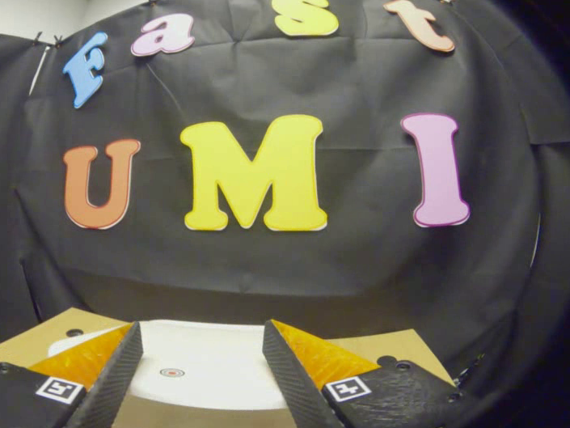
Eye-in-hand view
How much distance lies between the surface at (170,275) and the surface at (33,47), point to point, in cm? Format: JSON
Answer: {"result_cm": 138.3}
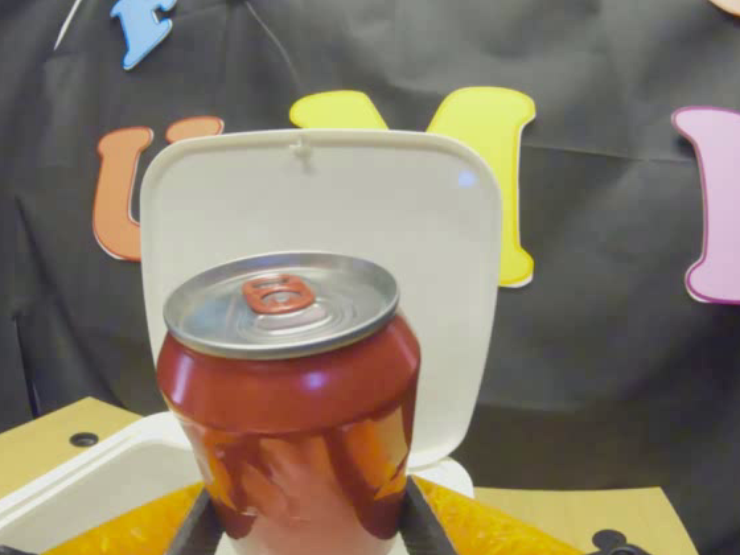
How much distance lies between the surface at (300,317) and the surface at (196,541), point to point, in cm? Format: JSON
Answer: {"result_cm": 8.4}
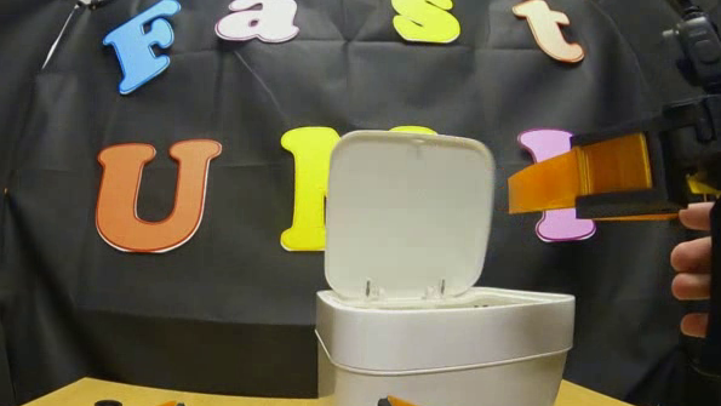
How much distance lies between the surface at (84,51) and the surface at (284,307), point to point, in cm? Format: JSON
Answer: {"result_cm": 97.1}
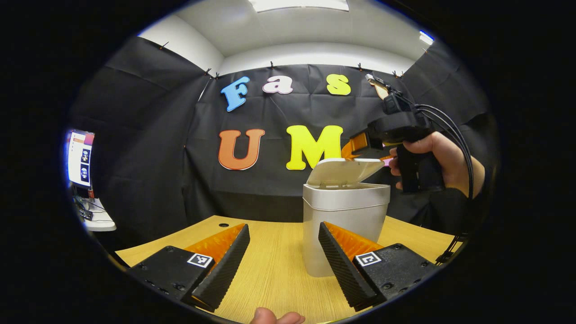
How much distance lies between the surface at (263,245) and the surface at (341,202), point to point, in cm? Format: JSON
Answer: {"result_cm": 39.5}
